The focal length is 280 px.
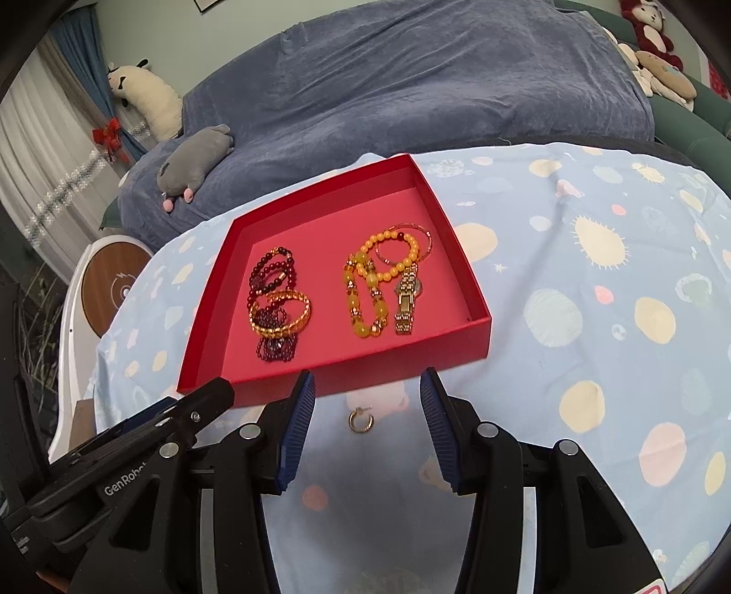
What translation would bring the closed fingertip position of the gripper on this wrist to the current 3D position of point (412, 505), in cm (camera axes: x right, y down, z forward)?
(2.6, 8.1, 0.8)

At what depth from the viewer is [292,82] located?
93.1 centimetres

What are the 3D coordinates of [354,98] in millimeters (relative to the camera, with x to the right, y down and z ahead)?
(-49, -824, 899)

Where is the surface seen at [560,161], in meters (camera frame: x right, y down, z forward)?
(0.247, -0.186, 0.266)

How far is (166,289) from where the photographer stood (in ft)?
1.331

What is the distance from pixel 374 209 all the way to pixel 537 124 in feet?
2.377

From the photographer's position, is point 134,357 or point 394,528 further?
point 134,357

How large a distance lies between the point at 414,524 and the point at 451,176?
36.1 centimetres

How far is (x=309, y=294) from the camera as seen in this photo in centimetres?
27.2

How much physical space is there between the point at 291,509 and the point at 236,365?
145mm

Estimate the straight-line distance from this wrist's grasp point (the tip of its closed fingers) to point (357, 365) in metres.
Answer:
0.036

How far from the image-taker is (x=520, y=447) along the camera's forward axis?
0.066m

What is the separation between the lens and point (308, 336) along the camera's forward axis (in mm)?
240

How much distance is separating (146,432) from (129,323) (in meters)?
0.501

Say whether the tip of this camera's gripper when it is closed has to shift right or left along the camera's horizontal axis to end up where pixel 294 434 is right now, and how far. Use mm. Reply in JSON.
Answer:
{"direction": "left", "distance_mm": 25}

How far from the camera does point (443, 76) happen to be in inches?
30.40

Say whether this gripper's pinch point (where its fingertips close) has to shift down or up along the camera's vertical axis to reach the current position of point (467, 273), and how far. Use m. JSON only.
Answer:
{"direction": "up", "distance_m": 0.058}

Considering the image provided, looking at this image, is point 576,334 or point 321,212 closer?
point 576,334

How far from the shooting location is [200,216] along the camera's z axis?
0.916 m

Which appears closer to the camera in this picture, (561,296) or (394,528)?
(394,528)

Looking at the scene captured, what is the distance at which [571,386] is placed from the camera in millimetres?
143

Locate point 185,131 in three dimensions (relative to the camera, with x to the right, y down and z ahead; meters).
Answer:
(-1.048, -1.011, 1.148)

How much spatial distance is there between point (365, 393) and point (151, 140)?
6.708 feet

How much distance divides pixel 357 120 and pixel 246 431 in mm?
906

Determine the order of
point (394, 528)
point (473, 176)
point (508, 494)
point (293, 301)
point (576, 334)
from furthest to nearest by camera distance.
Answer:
point (473, 176) > point (293, 301) > point (576, 334) > point (394, 528) > point (508, 494)

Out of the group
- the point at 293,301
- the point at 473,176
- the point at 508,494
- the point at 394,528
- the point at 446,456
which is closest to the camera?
the point at 508,494

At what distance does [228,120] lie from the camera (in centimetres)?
108.2
